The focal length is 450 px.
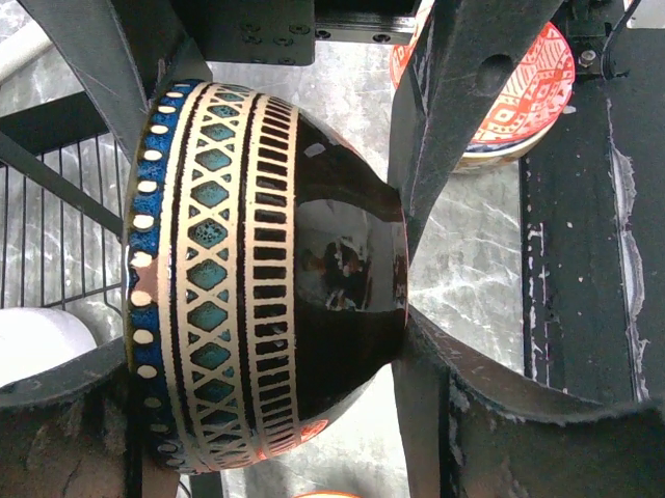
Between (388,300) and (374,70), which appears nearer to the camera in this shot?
(388,300)

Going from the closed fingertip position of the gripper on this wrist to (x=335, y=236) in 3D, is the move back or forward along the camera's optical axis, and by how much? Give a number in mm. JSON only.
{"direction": "back", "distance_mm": 49}

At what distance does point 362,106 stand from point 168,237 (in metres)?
0.338

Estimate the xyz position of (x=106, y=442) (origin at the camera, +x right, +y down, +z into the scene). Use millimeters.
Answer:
(-39, 33, 75)

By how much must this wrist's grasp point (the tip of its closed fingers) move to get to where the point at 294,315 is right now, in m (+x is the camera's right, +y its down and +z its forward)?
(0.004, -0.005, -0.057)

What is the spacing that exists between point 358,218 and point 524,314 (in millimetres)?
249

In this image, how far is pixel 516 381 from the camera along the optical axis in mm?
82

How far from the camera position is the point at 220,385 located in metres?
0.089

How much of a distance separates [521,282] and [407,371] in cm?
23.5

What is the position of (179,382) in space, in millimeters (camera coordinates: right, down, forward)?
(-30, 26, 87)

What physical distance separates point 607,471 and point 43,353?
319 mm

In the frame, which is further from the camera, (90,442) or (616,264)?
(616,264)

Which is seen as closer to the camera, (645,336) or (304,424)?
(304,424)

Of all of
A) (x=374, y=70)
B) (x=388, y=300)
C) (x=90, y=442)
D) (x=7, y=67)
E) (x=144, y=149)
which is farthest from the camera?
(x=7, y=67)

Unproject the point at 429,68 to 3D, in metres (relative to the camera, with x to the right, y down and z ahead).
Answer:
(0.023, -0.043, 0.107)

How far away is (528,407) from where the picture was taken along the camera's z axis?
0.206 ft

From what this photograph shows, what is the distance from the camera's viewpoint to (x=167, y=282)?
0.274 feet

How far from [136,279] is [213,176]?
0.082 feet

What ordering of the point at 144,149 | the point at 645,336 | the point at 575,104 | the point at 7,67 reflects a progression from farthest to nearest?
the point at 7,67 > the point at 575,104 > the point at 645,336 > the point at 144,149

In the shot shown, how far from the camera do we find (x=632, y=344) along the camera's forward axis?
29.4 centimetres

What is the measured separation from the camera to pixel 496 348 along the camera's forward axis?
0.309 meters

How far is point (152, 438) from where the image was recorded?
0.303 feet

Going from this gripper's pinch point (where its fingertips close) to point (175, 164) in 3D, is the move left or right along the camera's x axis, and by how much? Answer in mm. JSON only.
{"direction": "left", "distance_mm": 20}

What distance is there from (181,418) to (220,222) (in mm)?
41

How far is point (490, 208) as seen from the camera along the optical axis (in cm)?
34.5

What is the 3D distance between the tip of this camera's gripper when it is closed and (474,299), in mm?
208

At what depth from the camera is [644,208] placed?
32.4 centimetres
